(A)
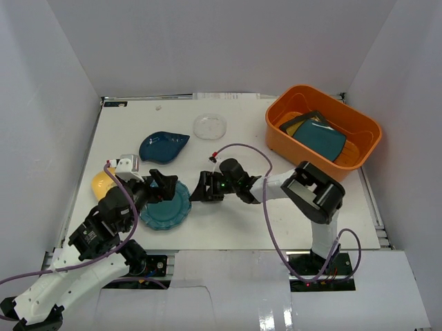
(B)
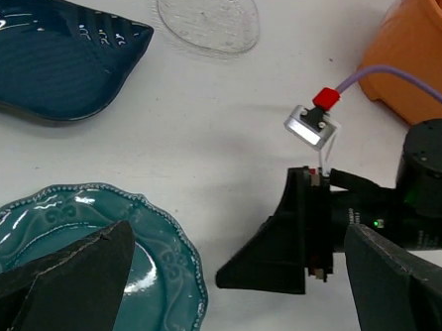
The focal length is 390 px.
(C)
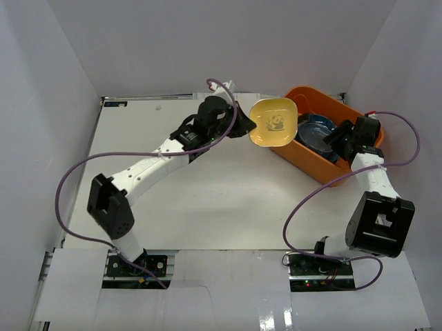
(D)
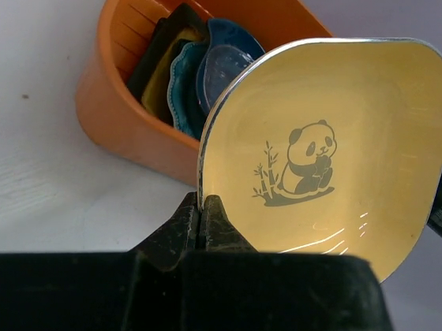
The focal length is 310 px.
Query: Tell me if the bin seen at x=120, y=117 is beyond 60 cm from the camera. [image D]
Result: no
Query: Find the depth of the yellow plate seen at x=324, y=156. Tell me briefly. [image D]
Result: About 18.2 cm from the camera.
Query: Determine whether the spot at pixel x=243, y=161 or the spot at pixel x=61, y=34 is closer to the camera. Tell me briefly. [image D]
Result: The spot at pixel x=243, y=161, I think.
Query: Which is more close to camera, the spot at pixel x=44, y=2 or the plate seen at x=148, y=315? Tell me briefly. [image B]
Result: The plate seen at x=148, y=315 sits closer.
